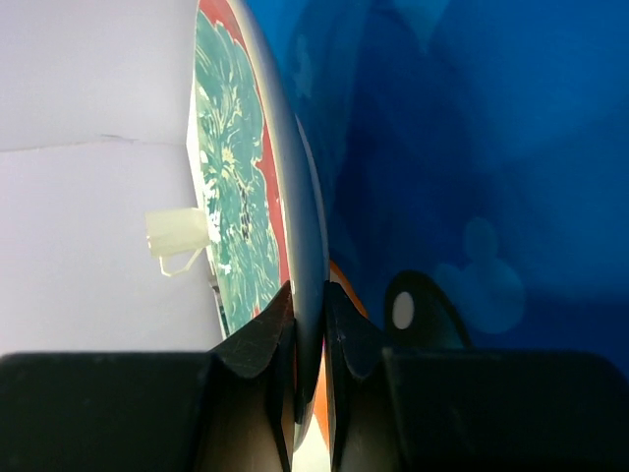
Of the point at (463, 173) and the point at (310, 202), the point at (310, 202) is higher.
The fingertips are 0.041 m off the table.
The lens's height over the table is 0.092 m.
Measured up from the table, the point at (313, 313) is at 0.055 m.
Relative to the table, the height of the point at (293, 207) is 0.056 m.
